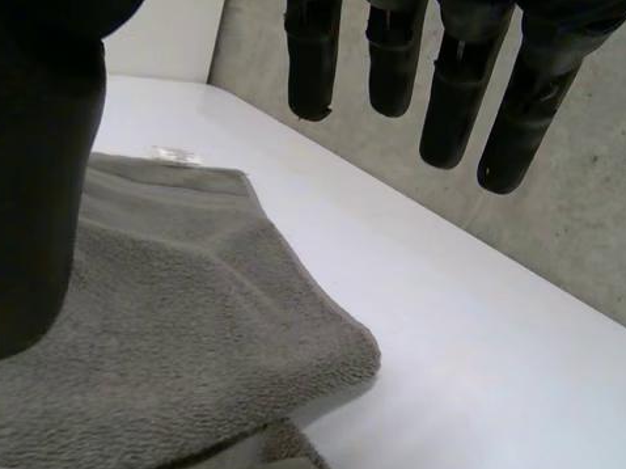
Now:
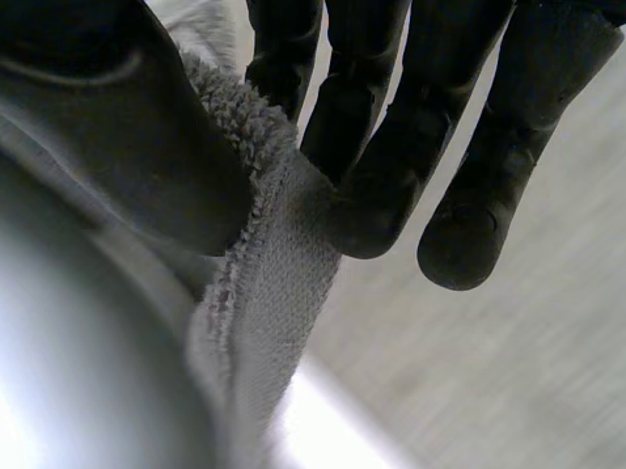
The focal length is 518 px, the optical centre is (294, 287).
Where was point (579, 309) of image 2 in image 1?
out of view
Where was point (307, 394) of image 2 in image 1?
[542, 318]
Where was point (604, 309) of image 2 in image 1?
out of view
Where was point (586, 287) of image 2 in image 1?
out of view
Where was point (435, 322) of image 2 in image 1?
out of view
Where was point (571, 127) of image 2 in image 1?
out of view
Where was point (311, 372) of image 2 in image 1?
[534, 296]
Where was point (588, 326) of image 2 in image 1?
out of view
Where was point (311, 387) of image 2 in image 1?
[541, 309]
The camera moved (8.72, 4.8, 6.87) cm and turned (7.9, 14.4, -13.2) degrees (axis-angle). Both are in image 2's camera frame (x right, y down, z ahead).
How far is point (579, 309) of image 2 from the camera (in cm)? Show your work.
In image 1: out of view, so can't triangulate
Depth by eye ≈ 51.6 cm
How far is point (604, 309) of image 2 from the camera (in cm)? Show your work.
In image 1: out of view, so can't triangulate
Depth by eye ≈ 50.6 cm
